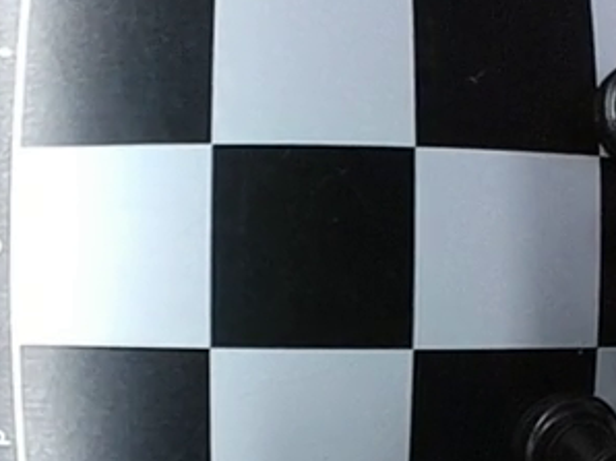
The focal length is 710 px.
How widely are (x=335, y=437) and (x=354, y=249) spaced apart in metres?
0.030

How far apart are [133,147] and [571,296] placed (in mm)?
74

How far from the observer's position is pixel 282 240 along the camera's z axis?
4.26 inches

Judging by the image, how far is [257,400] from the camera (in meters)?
0.107

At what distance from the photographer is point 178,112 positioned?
0.355 ft

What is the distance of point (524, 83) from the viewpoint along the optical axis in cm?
11.0

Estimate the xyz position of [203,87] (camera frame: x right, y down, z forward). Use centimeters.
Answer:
(-1.6, -2.2, 10.8)

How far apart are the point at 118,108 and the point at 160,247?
0.075 ft

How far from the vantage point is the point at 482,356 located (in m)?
0.109

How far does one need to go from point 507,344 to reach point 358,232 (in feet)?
0.098

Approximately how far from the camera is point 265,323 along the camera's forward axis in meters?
0.108

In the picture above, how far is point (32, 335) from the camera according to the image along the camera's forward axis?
0.107m

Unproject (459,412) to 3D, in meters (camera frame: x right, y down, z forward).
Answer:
(0.024, 0.029, 0.108)

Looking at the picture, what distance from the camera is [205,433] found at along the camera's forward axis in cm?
10.7

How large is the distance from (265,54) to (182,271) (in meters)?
0.036

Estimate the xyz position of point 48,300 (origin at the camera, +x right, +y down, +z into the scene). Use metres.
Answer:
(-0.041, 0.011, 0.107)

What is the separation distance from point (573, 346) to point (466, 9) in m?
0.057

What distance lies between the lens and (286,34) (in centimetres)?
10.9
